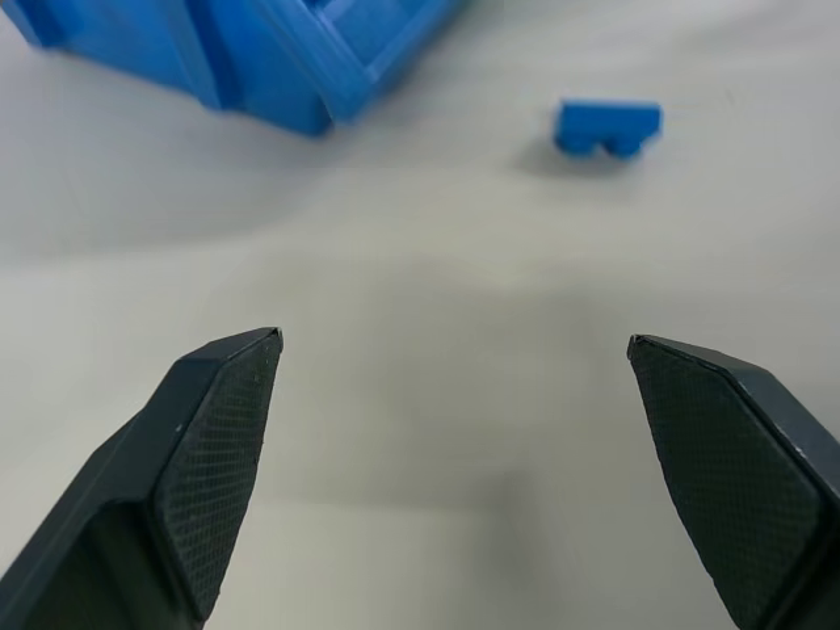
Longest side of the blue block — how long (meters)?
0.032 m.
